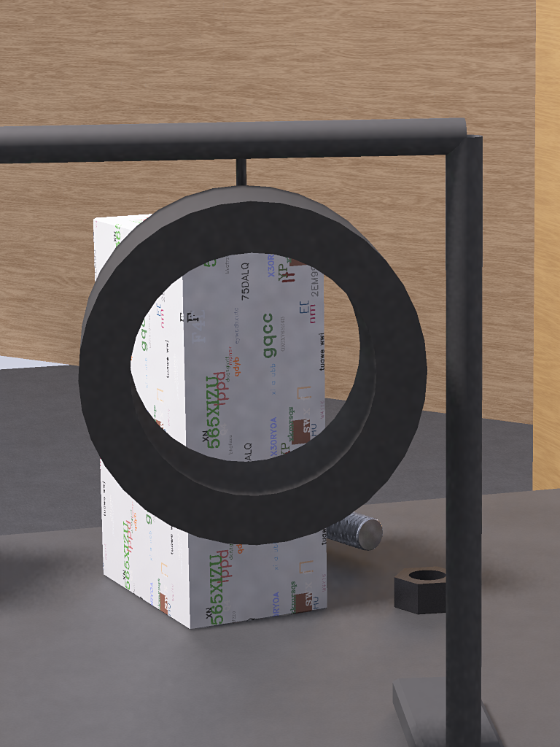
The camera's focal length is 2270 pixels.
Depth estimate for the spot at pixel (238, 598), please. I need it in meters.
0.964
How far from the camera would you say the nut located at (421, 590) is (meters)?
0.973
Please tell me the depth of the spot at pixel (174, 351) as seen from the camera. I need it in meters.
0.943
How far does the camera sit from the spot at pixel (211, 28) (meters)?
5.161
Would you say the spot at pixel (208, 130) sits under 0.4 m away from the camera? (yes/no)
no
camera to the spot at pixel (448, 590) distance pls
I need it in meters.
0.764
